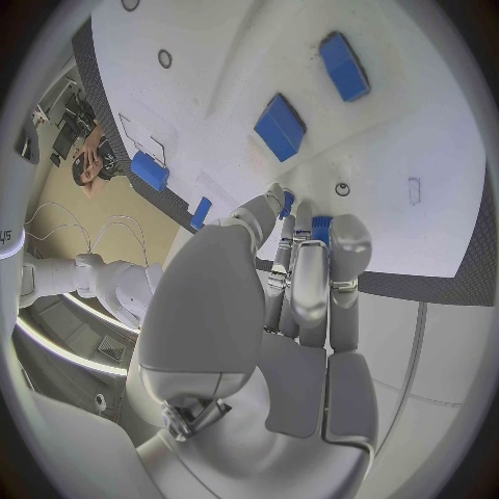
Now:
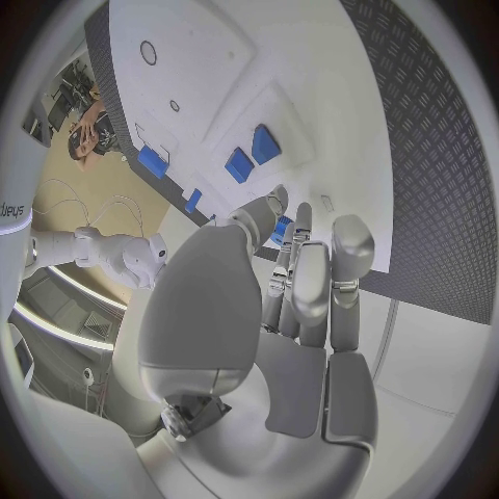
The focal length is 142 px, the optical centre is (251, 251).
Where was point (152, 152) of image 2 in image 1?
[146, 157]
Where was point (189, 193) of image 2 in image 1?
[195, 205]
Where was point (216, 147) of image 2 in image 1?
[232, 115]
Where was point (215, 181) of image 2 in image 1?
[229, 181]
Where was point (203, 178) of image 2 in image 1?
[211, 180]
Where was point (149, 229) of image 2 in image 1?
[159, 251]
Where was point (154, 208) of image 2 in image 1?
[163, 230]
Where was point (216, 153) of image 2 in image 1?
[232, 127]
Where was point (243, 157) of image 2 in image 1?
[286, 115]
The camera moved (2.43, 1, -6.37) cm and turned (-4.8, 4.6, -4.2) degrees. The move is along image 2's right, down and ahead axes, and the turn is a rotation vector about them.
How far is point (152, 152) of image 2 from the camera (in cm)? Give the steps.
In image 1: (146, 157)
Lens distortion: too large to triangulate
Depth ≈ 20.1 cm
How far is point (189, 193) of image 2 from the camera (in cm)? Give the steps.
In image 1: (195, 205)
Lens distortion: too large to triangulate
Depth ≈ 28.2 cm
